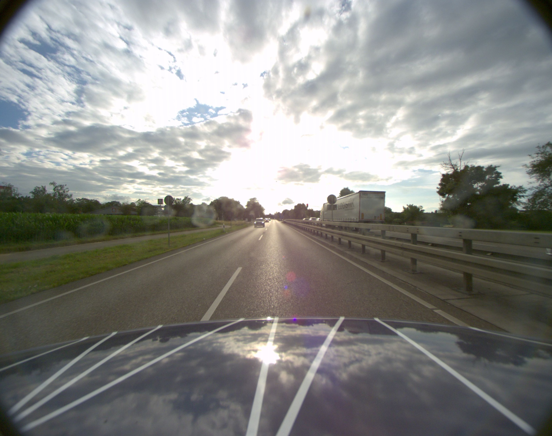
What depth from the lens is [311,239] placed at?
1386 centimetres

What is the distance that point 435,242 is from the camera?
4.06 meters

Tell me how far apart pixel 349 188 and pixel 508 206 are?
50.1 m

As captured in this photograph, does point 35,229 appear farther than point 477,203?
No

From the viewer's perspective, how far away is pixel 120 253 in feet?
35.7

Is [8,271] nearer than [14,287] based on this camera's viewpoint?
No

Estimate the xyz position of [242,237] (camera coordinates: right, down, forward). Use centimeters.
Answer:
(-313, 154, 1749)

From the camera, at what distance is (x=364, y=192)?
734 inches

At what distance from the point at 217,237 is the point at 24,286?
42.0ft

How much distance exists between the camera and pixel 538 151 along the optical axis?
13.2 m

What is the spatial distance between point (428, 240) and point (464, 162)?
20648 millimetres

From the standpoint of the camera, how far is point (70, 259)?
9181 mm

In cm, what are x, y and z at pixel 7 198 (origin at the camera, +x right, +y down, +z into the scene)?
(-10528, -842, 7573)

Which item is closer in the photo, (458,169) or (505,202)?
(505,202)

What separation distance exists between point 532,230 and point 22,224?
281 ft

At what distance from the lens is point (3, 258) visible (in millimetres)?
9178

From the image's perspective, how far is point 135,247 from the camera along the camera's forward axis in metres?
12.8

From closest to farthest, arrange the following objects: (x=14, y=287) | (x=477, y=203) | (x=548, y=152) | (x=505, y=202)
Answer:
(x=14, y=287) → (x=548, y=152) → (x=505, y=202) → (x=477, y=203)

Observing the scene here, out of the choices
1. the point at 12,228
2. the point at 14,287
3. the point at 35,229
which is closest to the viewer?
the point at 14,287

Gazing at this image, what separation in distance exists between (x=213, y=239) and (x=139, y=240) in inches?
279

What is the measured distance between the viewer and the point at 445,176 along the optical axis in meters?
19.5

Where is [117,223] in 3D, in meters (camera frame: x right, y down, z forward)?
(-15.29, 0.26, 18.56)

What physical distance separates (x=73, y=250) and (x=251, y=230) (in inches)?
652
